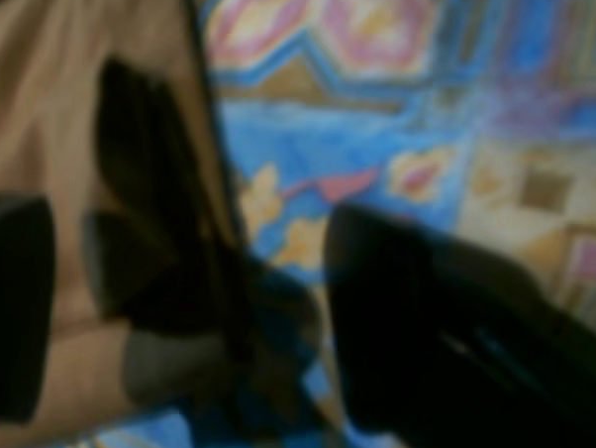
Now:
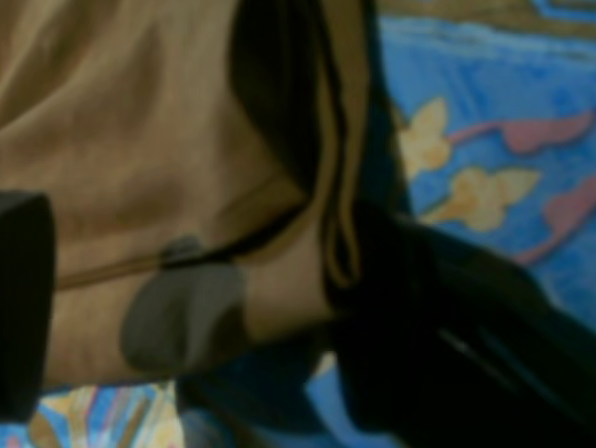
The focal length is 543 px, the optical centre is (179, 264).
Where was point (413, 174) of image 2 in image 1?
[255, 229]
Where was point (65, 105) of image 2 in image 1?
out of view
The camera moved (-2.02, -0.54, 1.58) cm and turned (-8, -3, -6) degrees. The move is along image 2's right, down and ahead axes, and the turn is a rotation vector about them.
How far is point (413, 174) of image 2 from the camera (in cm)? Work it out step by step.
In image 1: (255, 229)
Lens distortion: small
With the camera's turn undone = (255, 229) rotated by (8, 3, 6) degrees = (293, 161)
Parallax in x = 293 − 413 = -120 px
Pixels from centre = 293 − 179 = 114 px
Depth = (focal length × move right − pixels from centre × move ahead) / parallax = (543 × (-2.02) − 114 × 1.58) / (-120) = (-1096.86 − 180.12) / (-120) = -1276.98 / (-120) = 10.6 cm
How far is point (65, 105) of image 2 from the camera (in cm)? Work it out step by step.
In image 1: out of view, so can't triangulate
Estimated depth ≈ 13.7 cm
